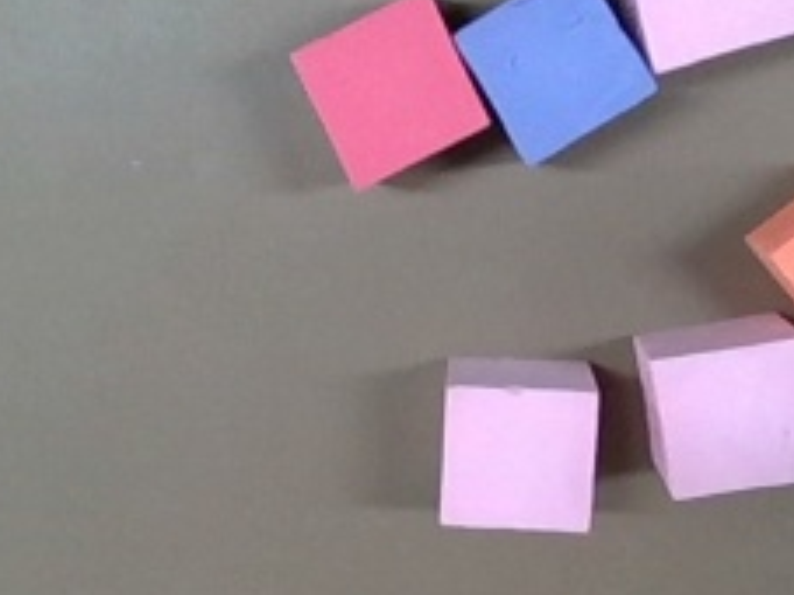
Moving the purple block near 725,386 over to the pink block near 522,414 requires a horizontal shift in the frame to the left.
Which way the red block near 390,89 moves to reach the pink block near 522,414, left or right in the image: right.
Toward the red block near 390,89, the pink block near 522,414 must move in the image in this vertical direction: up.
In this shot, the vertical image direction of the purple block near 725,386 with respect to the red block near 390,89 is down.
